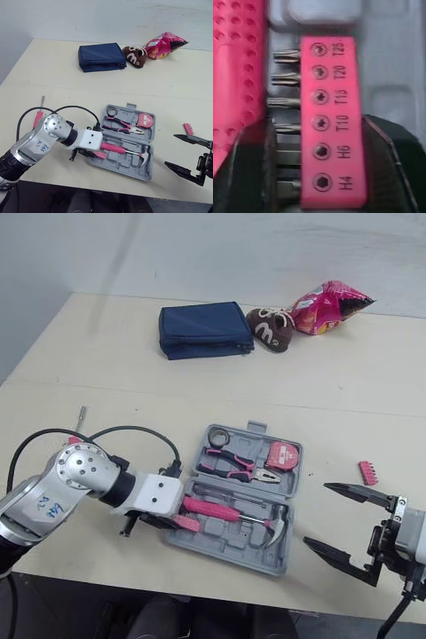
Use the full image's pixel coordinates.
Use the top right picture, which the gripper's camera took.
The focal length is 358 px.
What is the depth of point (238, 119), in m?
0.095
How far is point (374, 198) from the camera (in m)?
0.080
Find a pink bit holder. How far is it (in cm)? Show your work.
Position in the image: (330, 78)
Endpoints: (334, 36), (334, 208)
Size in the image = 208 − 36 = 172 px
Physical size ≈ 4.7 cm
Distance = focal length × physical size ÷ size in the image = 358 × 4.7 ÷ 172 = 9.8 cm
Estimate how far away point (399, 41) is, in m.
0.113
